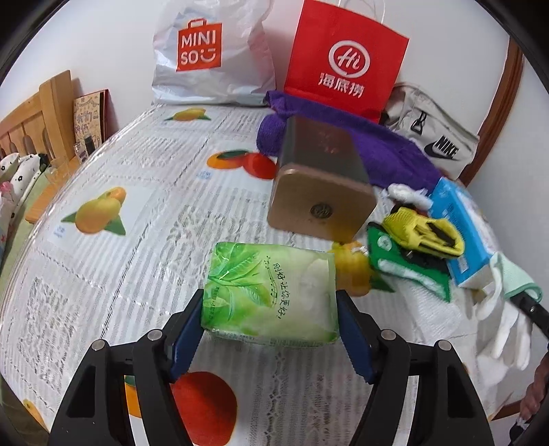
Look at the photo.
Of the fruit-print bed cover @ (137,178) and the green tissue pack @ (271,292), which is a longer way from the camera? the fruit-print bed cover
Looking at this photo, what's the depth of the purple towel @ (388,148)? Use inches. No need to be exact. 15in
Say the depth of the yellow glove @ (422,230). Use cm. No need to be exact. 17cm
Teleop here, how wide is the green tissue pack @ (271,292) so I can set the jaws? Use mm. 70mm
